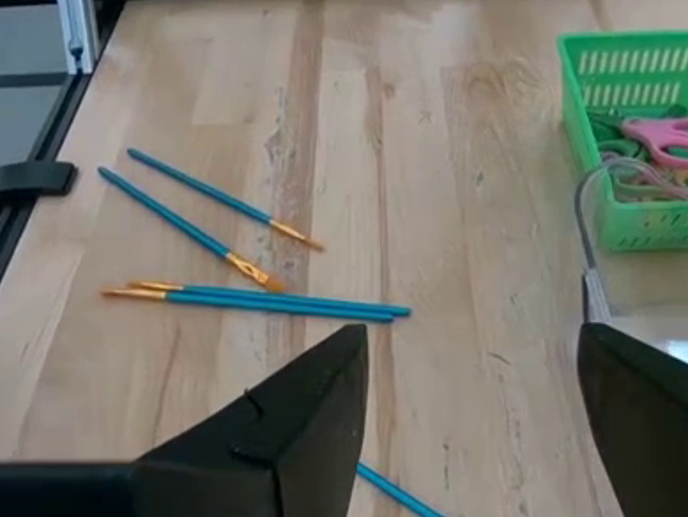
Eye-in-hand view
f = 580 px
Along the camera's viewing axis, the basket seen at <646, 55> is 0.362 m out.
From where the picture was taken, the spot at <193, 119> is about 0.441 m away.
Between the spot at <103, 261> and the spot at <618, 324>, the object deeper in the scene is the spot at <103, 261>.
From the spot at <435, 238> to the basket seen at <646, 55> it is 0.194 m.
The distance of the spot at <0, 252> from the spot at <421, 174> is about 0.271 m.
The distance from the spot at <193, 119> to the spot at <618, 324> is 0.329 m.
